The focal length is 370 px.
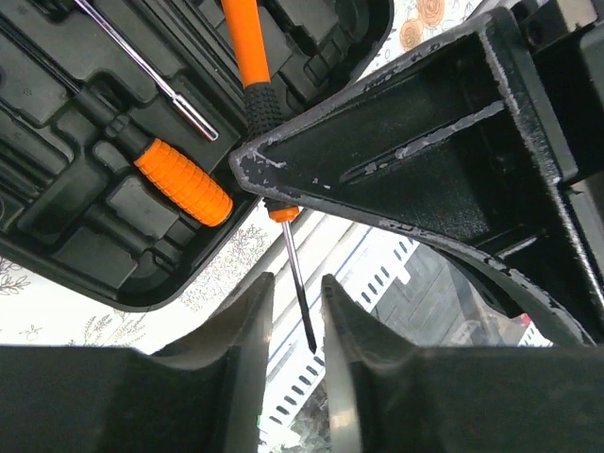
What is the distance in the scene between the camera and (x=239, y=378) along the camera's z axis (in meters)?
0.066

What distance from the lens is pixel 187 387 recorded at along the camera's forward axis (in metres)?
0.047

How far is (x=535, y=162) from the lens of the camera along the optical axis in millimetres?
95

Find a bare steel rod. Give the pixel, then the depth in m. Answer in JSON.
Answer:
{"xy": [151, 71], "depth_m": 0.203}

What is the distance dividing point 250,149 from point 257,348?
2.31 inches

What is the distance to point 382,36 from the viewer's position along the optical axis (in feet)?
0.911

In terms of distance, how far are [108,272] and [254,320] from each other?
152 millimetres

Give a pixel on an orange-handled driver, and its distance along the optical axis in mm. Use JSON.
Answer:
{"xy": [184, 181], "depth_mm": 216}

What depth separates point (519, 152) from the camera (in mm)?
98

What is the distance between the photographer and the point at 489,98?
9.9cm

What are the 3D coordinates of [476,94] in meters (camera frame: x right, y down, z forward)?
(0.049, -0.039, 0.103)

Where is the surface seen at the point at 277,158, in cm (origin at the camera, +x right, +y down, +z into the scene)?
(-0.8, -2.3, 11.3)

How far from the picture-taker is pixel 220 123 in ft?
0.777

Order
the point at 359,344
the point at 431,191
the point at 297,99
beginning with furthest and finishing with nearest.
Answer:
1. the point at 297,99
2. the point at 431,191
3. the point at 359,344

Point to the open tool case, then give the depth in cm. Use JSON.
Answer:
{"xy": [142, 292], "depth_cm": 22.7}

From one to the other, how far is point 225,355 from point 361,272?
0.300 metres

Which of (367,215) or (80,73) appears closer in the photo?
(367,215)

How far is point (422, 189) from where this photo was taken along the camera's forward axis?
0.364ft

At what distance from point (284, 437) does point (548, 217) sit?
12.60 inches

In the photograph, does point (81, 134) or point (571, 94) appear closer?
point (571, 94)
